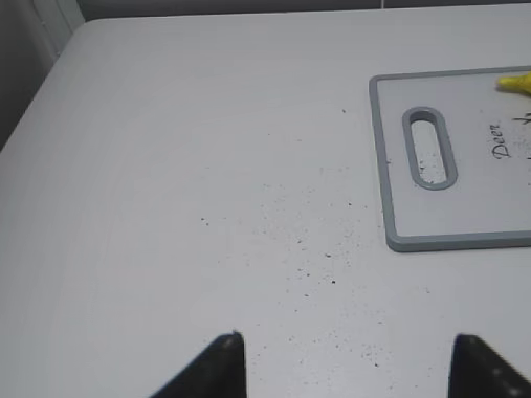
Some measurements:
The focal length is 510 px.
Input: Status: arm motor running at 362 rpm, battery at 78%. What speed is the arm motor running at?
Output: The arm motor is running at 362 rpm.
Input: the board at <504, 225> less than 800 millimetres from the end effector fingertips
Answer in JSON.
Output: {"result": true}
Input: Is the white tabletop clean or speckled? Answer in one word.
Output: Speckled
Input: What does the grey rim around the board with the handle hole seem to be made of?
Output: Grey plastic or rubber
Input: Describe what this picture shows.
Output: A white table scattered with small dark specks has a grey-rimmed board with a handle hole lying at the right, with part of a yellow object on it and two dark, blurry gripper fingers at the bottom edge.
